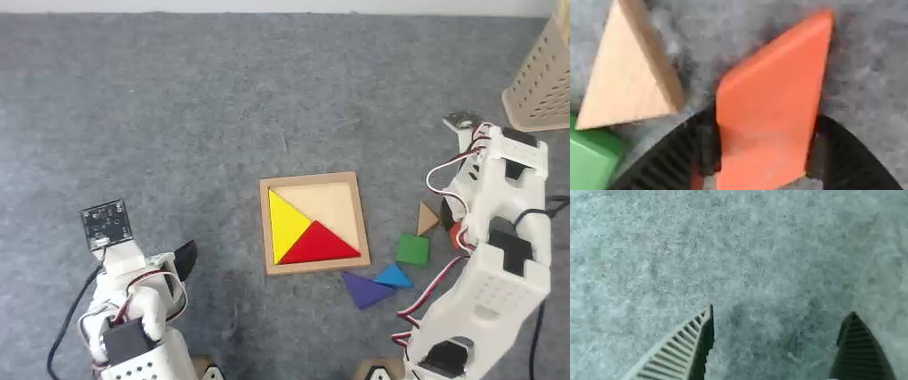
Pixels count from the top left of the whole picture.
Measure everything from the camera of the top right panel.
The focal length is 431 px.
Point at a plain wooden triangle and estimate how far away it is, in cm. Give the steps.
Location: (631, 66)
Endpoints: (597, 52), (677, 76)
Apparent size = sqrt((677 - 597)**2 + (76 - 52)**2) = 84 px
Real size ~ 2.1 cm
Distance from the camera = focal length * real size / apparent size = 431 * 2.1 / 84 = 10.8 cm
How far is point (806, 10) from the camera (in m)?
0.11
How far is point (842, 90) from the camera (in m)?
0.12
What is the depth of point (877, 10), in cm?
10.5
